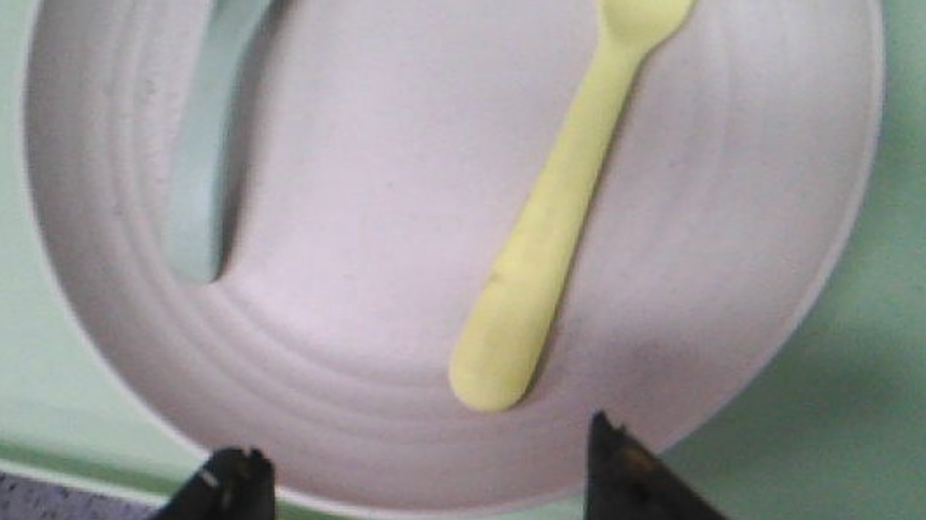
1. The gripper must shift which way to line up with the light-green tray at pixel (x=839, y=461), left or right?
Right.
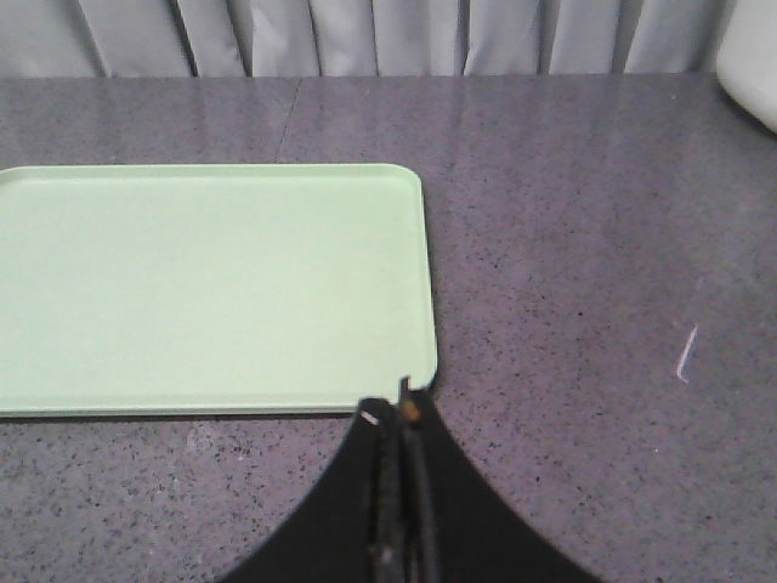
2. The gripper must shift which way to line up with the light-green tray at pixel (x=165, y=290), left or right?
Left.
